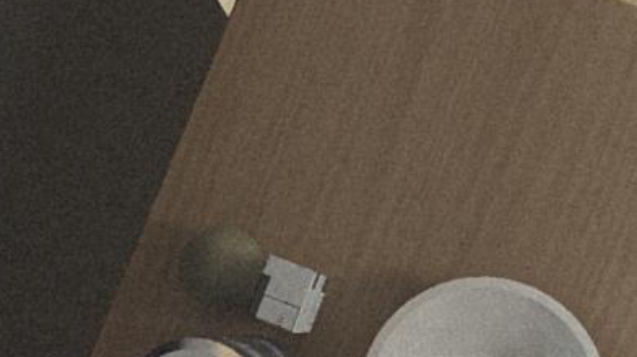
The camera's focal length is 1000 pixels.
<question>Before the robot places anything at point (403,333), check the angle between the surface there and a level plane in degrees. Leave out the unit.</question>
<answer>45</answer>
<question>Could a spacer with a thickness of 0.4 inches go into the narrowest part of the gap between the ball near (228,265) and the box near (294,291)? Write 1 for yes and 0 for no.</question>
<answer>0</answer>
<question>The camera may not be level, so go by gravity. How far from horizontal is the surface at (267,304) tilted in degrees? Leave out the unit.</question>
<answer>0</answer>
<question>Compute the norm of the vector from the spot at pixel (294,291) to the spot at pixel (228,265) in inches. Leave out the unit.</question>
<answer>1.7</answer>
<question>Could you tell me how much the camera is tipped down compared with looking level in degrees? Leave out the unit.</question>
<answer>80</answer>
